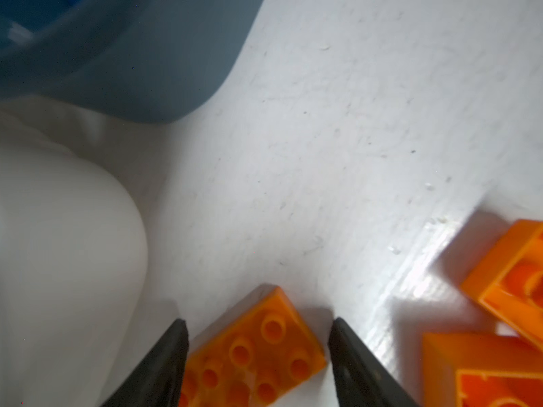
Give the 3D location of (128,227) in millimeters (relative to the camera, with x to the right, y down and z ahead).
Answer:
(-56, 9, 87)

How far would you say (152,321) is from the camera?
0.107 metres

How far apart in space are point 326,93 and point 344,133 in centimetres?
1.7

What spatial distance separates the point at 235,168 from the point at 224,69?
36 millimetres

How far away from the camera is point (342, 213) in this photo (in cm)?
9.7

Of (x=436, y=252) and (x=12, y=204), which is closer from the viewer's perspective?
(x=12, y=204)

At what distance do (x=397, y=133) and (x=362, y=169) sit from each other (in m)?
0.018

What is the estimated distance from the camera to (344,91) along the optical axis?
9.3 cm

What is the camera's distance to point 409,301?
9.7cm

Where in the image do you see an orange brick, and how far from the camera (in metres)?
(249, 352), 0.092 metres

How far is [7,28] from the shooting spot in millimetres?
99

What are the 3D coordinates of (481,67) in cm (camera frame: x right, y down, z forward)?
(7.8, -4.7, 8.9)

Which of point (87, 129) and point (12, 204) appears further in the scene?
point (87, 129)

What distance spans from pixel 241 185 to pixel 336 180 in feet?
0.130

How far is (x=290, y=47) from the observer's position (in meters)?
0.094

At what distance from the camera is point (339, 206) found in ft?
0.317

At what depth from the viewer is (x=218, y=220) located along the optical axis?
10.1 centimetres
